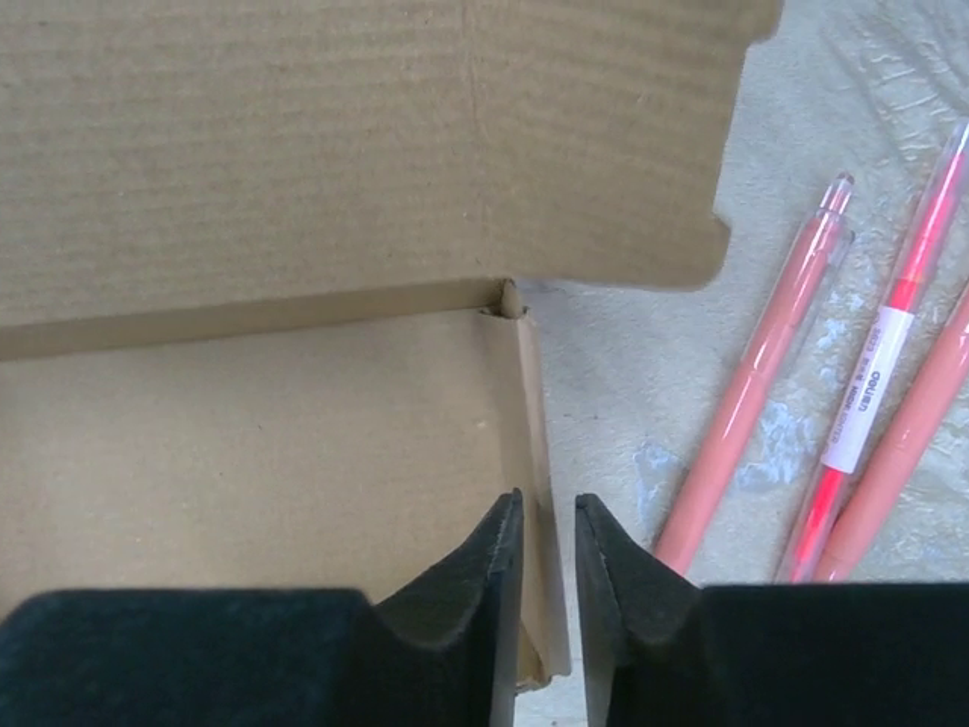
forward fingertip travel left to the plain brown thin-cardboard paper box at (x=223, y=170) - 0.018m.
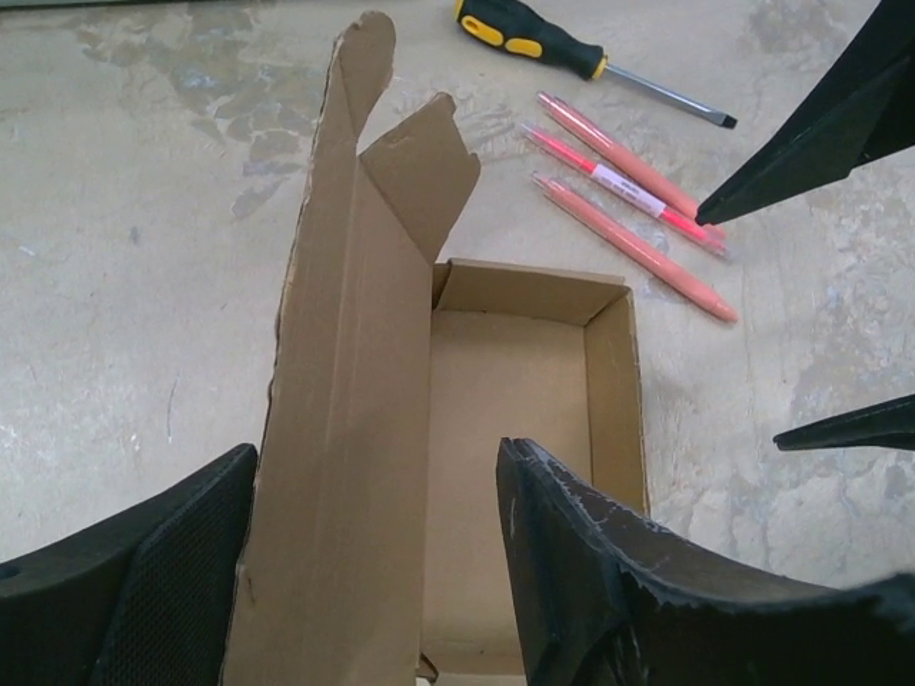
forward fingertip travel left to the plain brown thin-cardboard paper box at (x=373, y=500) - 0.018m.
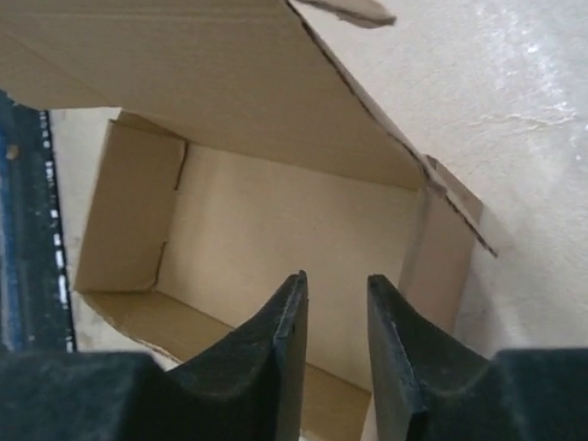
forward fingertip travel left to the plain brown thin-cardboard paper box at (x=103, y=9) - 0.032m.
